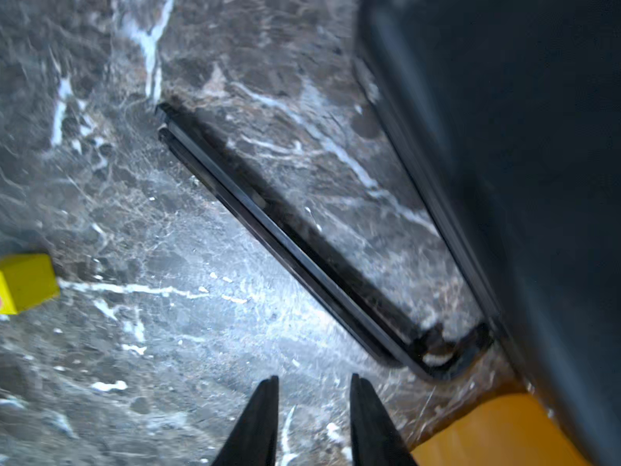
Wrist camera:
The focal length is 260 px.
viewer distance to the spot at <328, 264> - 6 in
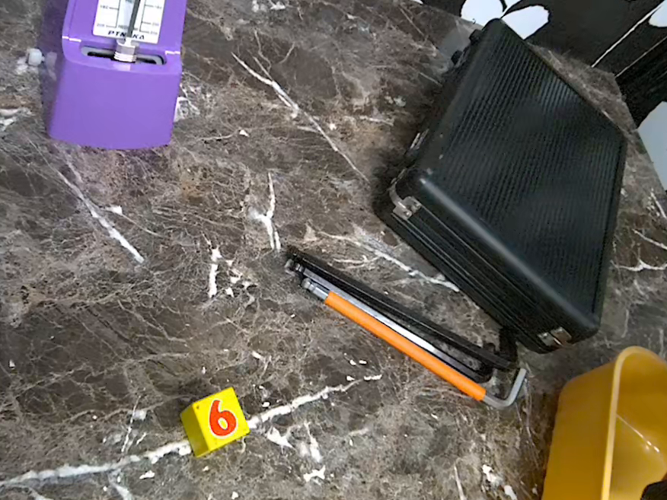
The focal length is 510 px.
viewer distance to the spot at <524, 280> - 18 in
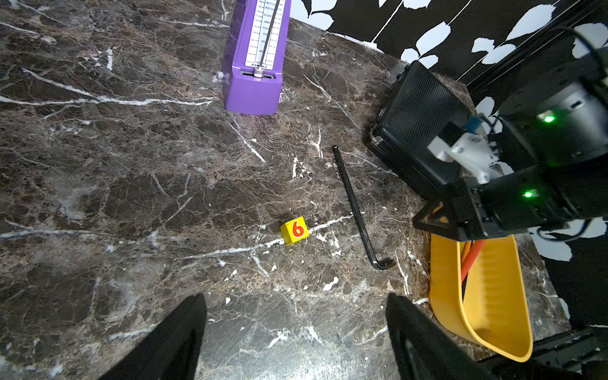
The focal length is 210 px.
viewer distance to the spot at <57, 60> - 11 in
